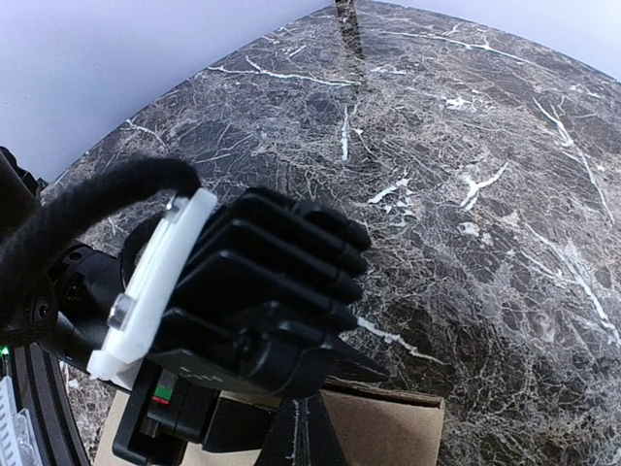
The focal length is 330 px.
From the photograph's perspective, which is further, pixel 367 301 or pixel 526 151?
pixel 526 151

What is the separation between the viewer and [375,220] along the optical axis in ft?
0.79

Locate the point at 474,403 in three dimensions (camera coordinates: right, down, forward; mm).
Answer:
(98, 95, 153)

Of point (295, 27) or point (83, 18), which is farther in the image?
point (295, 27)

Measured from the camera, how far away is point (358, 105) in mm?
330

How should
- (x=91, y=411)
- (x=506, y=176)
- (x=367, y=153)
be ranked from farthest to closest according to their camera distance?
(x=367, y=153)
(x=506, y=176)
(x=91, y=411)

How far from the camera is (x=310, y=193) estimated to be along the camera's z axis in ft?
0.89

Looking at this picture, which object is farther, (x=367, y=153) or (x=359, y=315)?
(x=367, y=153)

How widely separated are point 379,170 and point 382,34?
300mm

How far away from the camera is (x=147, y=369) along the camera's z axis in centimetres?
9.3

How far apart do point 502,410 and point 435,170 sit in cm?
18.7

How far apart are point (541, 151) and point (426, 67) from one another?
182 mm

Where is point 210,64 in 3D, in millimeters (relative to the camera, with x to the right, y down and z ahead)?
(-167, -311, 540)

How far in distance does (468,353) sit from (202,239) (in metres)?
0.18

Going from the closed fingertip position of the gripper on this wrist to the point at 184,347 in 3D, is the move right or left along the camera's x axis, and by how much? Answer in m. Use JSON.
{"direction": "left", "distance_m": 0.020}

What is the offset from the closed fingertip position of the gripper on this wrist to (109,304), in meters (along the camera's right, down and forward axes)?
(-0.072, -0.026, 0.014)

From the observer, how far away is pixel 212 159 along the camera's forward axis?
334 mm

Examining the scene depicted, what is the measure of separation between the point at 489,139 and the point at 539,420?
23.3 centimetres

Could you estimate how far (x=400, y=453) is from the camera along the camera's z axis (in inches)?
3.20

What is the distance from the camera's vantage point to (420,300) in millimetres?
198

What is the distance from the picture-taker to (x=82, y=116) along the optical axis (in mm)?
443

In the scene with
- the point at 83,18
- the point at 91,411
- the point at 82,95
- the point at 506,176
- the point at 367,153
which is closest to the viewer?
the point at 91,411

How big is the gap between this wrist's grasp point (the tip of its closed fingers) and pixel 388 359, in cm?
10.4

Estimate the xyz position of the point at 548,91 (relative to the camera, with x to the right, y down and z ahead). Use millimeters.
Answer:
(283, -163, 283)

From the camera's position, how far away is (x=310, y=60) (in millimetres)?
419

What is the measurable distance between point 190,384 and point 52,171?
0.56 m

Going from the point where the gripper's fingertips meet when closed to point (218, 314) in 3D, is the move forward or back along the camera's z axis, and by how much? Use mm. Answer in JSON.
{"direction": "back", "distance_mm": 43}
